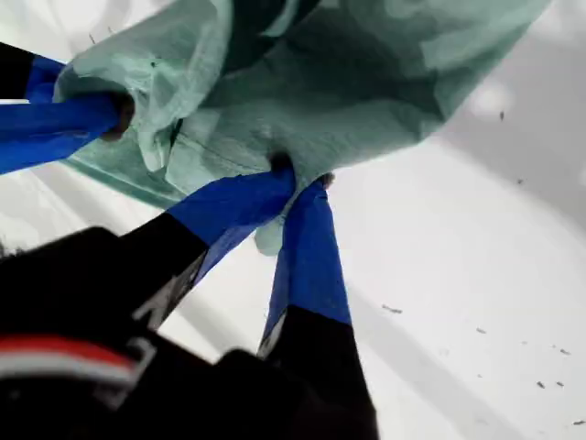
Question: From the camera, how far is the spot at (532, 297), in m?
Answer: approximately 0.211 metres

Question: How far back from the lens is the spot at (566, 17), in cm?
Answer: approximately 14.9 centimetres

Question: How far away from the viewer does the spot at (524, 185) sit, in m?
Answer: approximately 0.188 metres

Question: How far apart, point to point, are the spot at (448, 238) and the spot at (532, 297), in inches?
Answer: approximately 1.8 inches

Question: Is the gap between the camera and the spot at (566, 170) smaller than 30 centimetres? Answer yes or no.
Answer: yes

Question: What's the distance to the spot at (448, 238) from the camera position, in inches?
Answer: approximately 8.8 inches

